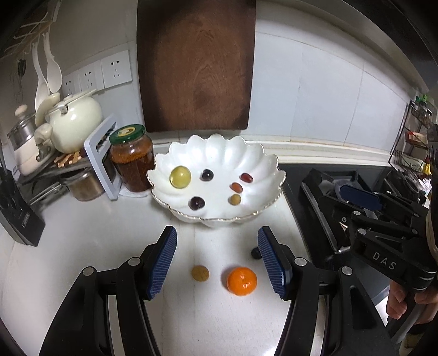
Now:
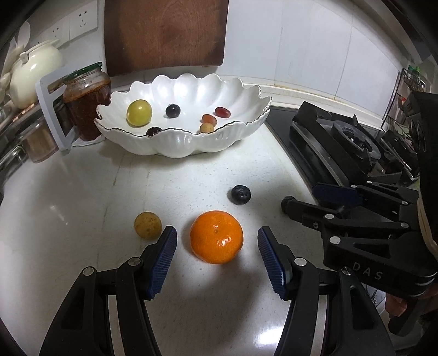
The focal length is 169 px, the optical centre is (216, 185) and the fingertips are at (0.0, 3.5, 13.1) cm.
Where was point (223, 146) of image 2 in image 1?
[249, 218]
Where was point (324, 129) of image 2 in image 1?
[324, 195]
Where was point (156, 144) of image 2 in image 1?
[199, 216]
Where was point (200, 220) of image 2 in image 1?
[233, 274]
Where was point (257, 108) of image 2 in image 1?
[275, 177]
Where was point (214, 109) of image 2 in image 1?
[240, 174]
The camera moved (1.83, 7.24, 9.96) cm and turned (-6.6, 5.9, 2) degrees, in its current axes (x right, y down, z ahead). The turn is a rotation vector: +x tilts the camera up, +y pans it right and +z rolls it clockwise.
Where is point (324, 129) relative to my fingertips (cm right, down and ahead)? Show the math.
Match in image 1: (324, 195)
Lens distortion: too large to triangulate
Estimated depth ≈ 22.3 cm
Right of the camera ≈ 17.6 cm
Down from the camera ≈ -9.1 cm
From the fingertips = (right, down, depth) − fingertips = (17.6, -9.1, 22.3) − (0.0, 3.5, 13.1) = (17.6, -12.6, 9.2) cm
Between the fingers? no
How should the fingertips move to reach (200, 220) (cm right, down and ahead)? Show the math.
Match in image 1: (233, 274)
Lens distortion: too large to triangulate
Estimated depth ≈ 13.2 cm
Right of the camera = (x − centre x) × depth / focal length = (200 − 216) × 13.2 / 169 = -1.2 cm
Down from the camera = (y − centre y) × depth / focal length = (220 − 185) × 13.2 / 169 = 2.7 cm
From the fingertips = (right, down, depth) − fingertips = (-1.2, 2.7, 13.2) − (0.0, 3.5, 13.1) = (-1.2, -0.8, 0.1) cm
Between the fingers? yes
